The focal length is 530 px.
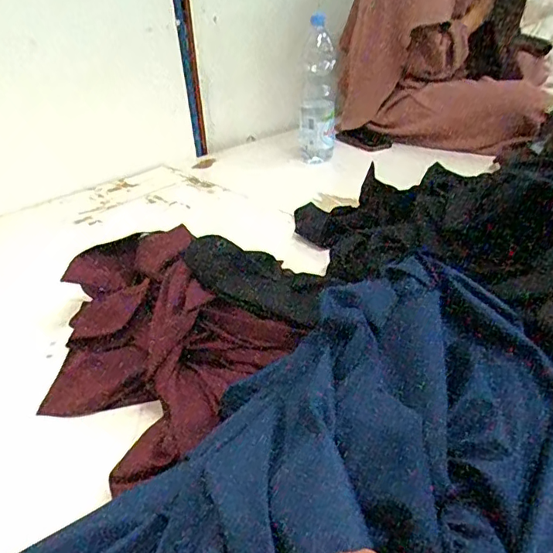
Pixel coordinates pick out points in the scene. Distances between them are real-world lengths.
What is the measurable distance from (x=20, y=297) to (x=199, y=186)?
48.4cm

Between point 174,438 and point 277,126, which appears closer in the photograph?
point 174,438

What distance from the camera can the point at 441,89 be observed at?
4.288 ft

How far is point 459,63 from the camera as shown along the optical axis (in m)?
1.51

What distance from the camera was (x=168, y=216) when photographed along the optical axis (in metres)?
1.07

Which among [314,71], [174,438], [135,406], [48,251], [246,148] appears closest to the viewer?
[174,438]

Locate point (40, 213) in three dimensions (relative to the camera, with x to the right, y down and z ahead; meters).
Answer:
(-0.500, -0.133, 1.111)

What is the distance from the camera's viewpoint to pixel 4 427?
0.60m

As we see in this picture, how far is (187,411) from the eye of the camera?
0.53 metres

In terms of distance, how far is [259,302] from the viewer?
1.985 ft

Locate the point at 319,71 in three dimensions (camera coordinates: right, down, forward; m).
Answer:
(0.100, -0.475, 1.212)

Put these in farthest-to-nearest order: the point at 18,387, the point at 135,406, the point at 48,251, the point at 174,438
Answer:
1. the point at 48,251
2. the point at 18,387
3. the point at 135,406
4. the point at 174,438

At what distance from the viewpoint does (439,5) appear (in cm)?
129.0

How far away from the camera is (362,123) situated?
1448 millimetres

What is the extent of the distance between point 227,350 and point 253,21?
0.95 m

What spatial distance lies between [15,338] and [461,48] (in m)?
1.31

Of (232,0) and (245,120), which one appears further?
(245,120)

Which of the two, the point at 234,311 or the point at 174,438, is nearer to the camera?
the point at 174,438

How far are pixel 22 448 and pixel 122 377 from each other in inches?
4.83

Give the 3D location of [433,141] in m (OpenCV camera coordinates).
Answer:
(0.418, -0.358, 1.395)

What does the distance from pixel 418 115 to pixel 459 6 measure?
265 mm

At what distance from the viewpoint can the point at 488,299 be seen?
1.806 feet

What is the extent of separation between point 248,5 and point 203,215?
0.53 m
